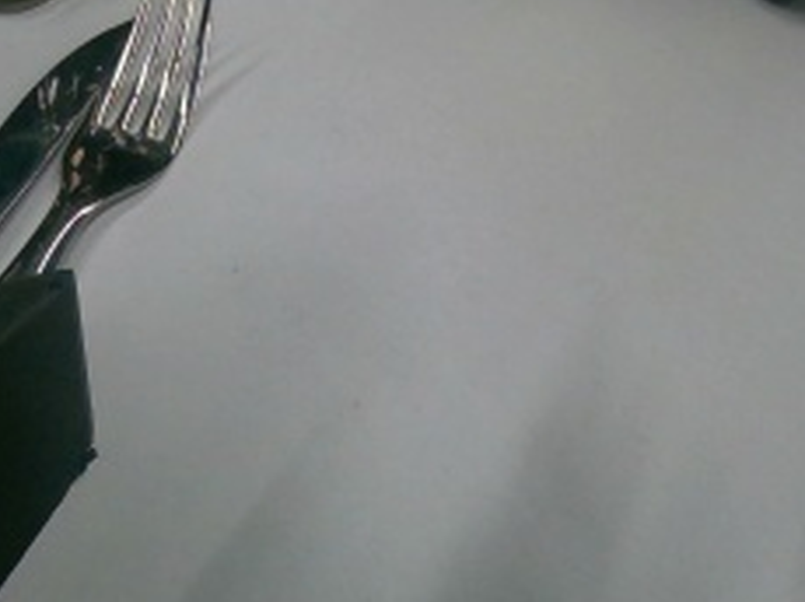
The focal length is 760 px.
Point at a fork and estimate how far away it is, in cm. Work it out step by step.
Pixel: (131, 138)
Opposite edges: (89, 126), (167, 165)
Apparent size = √((167 - 89)² + (165 - 126)²) = 87 px
Real size ≈ 2.2 cm
Depth = focal length × real size / apparent size = 760 × 2.2 / 87 = 19.2 cm
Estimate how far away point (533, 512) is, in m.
0.139
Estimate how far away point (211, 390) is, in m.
0.144
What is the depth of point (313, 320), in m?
0.158
